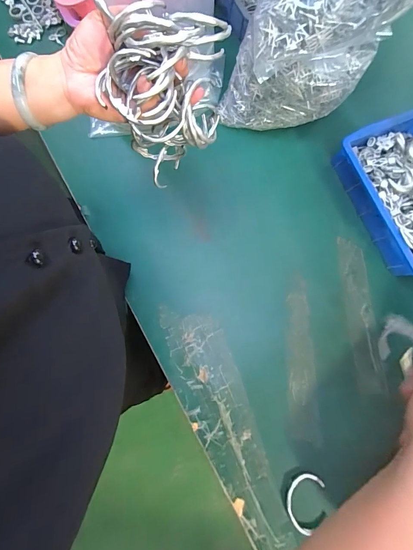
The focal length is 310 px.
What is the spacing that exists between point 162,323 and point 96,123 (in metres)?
0.36

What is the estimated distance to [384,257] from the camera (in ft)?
1.68

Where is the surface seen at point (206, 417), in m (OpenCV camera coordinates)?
(-0.004, 0.189, 0.501)

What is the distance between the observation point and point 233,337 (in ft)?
1.66

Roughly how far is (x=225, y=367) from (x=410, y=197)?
1.232 feet

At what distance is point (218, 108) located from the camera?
0.50 m

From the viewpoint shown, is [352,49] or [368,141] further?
[368,141]

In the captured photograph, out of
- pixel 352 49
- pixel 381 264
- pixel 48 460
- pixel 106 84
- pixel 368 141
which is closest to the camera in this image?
pixel 48 460

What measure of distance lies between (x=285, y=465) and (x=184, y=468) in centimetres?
75.4

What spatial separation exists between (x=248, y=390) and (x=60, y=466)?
1.171 feet

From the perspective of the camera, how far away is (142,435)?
1202mm

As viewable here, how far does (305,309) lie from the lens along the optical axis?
51.3cm

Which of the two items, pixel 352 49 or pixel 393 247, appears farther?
pixel 393 247

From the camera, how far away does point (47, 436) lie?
0.579 feet

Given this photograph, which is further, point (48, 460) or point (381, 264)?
point (381, 264)

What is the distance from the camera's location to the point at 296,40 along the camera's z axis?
0.995ft

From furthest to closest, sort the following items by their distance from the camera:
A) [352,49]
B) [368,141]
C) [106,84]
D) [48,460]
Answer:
[368,141] → [352,49] → [106,84] → [48,460]

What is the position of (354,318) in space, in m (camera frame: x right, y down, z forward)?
(0.229, 0.054, 0.520)

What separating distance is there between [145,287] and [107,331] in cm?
25.9

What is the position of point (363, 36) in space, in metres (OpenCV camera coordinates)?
(0.187, -0.286, 0.315)

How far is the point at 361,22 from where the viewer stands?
0.951 feet

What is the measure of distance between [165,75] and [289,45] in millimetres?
196

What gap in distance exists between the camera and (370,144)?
1.573 feet
